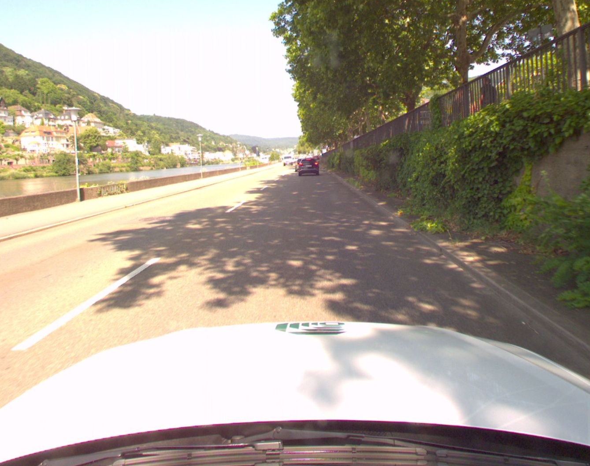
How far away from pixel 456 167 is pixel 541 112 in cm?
233

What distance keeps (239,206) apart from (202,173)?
26.5m

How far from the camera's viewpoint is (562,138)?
5355 millimetres

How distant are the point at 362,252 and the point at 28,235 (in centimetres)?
856

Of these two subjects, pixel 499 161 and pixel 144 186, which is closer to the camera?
pixel 499 161

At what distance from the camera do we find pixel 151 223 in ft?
36.6

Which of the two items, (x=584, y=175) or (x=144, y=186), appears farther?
(x=144, y=186)

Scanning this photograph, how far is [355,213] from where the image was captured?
37.1 feet

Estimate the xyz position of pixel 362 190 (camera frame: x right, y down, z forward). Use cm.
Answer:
(281, -178, 1771)

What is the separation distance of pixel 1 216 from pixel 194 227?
8222 millimetres

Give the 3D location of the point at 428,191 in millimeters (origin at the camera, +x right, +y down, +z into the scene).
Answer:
(2991, -927, 9438)

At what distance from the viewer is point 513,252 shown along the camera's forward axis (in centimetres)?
593

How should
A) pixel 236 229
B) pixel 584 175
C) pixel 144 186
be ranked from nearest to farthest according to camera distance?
pixel 584 175 → pixel 236 229 → pixel 144 186

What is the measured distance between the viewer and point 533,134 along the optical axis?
559cm

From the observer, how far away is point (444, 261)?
20.2 ft

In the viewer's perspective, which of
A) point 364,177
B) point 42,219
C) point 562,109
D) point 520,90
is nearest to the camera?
point 562,109

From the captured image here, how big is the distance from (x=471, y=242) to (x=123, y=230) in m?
7.68

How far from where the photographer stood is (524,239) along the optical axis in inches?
244

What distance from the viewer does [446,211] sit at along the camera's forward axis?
347 inches

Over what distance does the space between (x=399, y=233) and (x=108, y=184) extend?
66.9 ft

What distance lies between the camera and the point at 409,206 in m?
11.6

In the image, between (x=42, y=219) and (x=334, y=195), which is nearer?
(x=42, y=219)

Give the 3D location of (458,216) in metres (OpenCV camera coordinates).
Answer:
(3.07, -0.34, 8.02)
